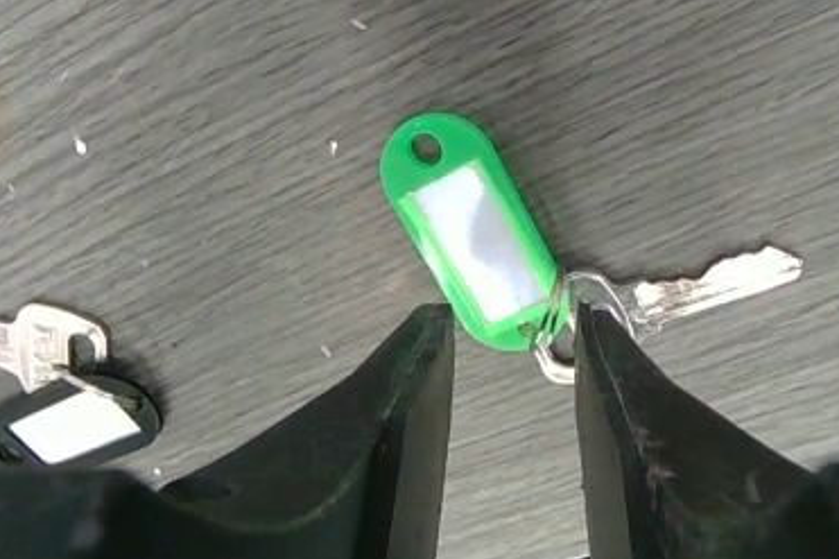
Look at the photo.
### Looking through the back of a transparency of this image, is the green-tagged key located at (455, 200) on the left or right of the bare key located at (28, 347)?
Left.

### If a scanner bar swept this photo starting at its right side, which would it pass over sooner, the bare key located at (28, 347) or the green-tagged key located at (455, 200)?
The green-tagged key.

